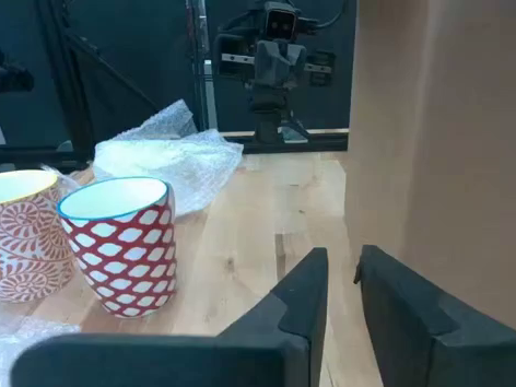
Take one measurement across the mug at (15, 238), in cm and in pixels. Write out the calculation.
Actual size ~ 12.6 cm
Edge pixels: (15, 171), (15, 302)
Apparent size = 302 - 171 = 131 px
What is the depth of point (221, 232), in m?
0.449
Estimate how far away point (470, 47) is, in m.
0.161
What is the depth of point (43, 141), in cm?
72.8
